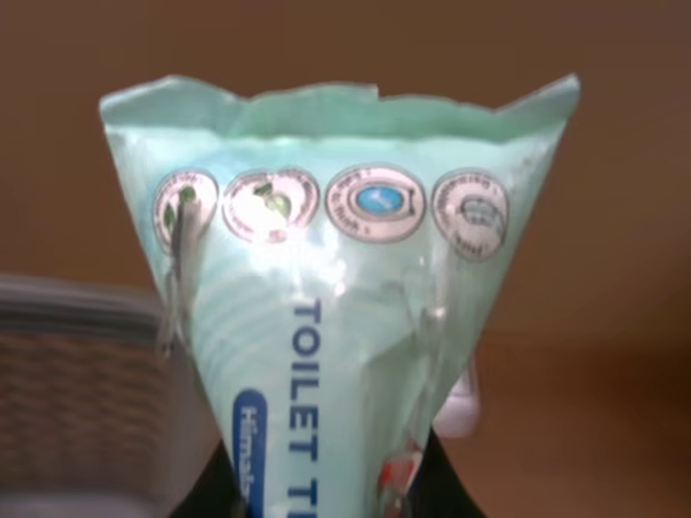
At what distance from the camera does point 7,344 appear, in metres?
0.34 m
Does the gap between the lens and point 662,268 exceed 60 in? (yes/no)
no
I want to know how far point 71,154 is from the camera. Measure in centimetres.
51 cm
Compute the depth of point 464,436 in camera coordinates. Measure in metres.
0.64 m
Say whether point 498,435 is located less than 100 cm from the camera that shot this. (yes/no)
yes
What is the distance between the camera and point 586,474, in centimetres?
63 cm
